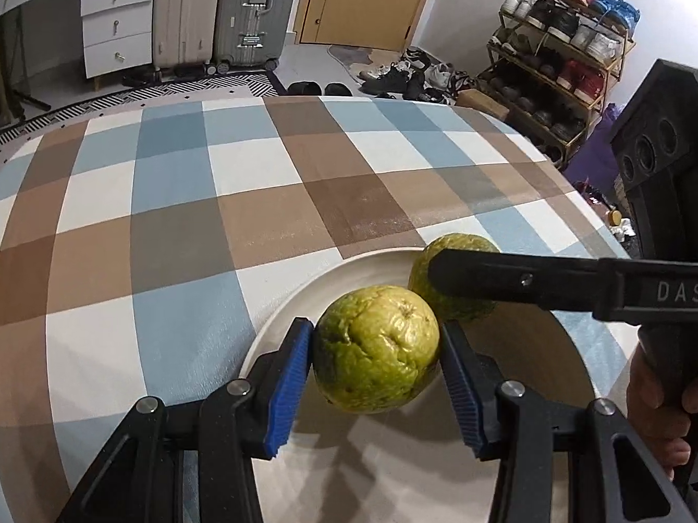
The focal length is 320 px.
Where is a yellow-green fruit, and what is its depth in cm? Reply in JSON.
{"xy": [377, 349], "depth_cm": 9.9}
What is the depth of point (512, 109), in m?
1.41
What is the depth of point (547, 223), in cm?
30.1
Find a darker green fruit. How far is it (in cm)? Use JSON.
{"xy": [423, 277], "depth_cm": 14.6}
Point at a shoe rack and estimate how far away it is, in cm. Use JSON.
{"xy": [556, 47], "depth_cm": 118.0}
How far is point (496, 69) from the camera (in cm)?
150.6
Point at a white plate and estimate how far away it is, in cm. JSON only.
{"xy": [364, 516], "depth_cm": 10.3}
